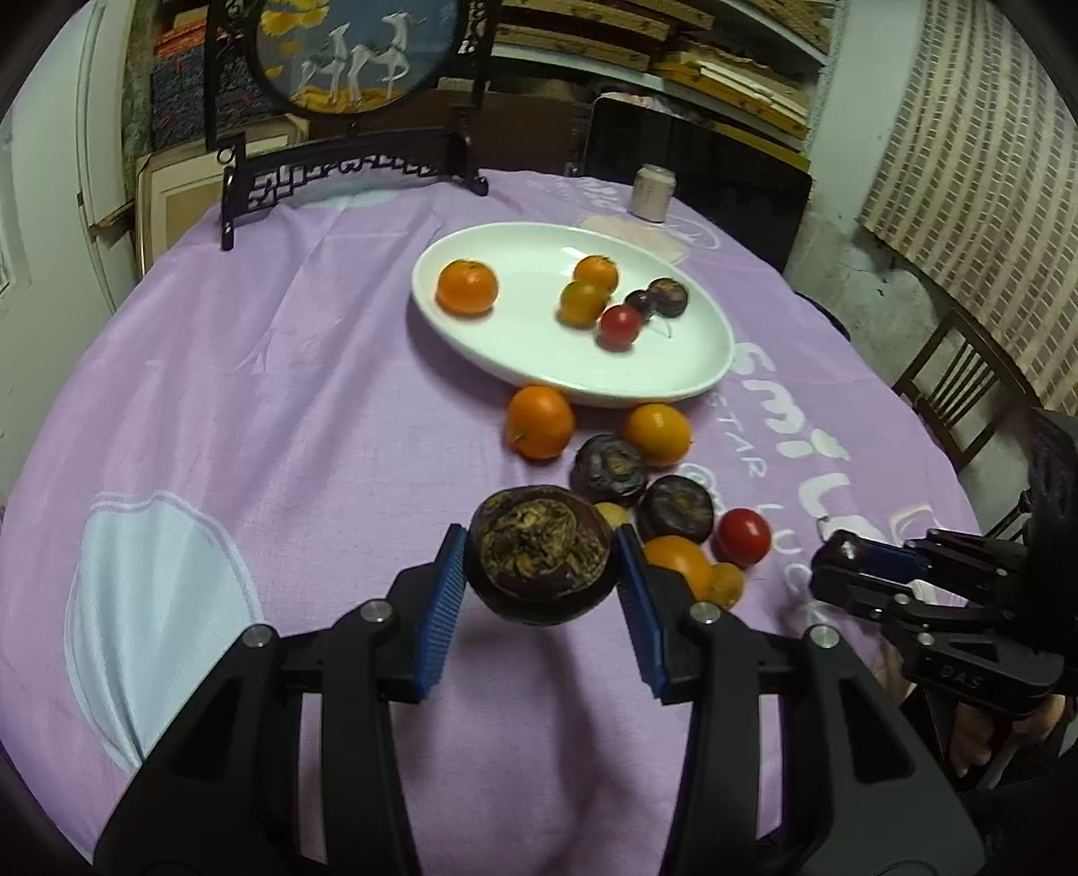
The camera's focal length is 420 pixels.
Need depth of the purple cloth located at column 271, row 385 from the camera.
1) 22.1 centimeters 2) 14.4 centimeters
1) 22.1 centimeters
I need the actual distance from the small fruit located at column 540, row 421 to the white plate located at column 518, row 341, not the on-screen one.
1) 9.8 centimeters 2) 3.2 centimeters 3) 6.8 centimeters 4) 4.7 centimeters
1) 9.8 centimeters
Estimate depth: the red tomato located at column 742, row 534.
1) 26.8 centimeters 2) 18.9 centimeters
2) 18.9 centimeters
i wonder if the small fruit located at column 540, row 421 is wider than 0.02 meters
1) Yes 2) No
1) Yes
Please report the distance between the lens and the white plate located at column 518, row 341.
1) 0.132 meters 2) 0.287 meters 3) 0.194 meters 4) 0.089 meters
2) 0.287 meters
